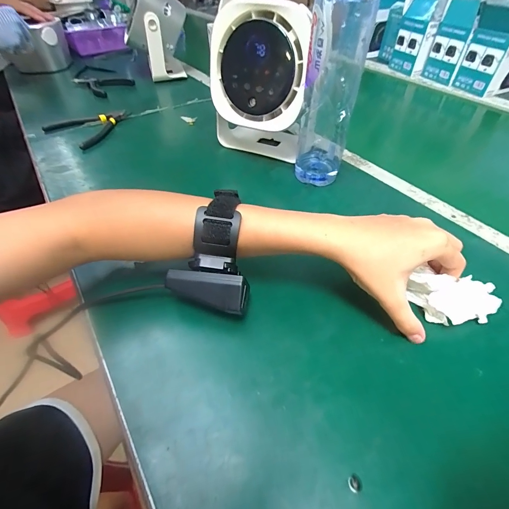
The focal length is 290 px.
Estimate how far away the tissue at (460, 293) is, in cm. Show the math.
Edges: (407, 282), (501, 305)
True size across the line of sight ≈ 8.5 cm
Size in the image = sqrt((501 - 407)^2 + (305 - 282)^2) = 97 px
Distance from the camera = focal length * true size / size in the image = 290 * 8.5 / 97 = 25.4 cm
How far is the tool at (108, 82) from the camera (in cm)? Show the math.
Edges: (73, 82), (135, 82)
True size across the line of sight ≈ 14.7 cm
Size in the image = 135 - 73 = 62 px
Distance from the camera = focal length * true size / size in the image = 290 * 14.7 / 62 = 68.8 cm
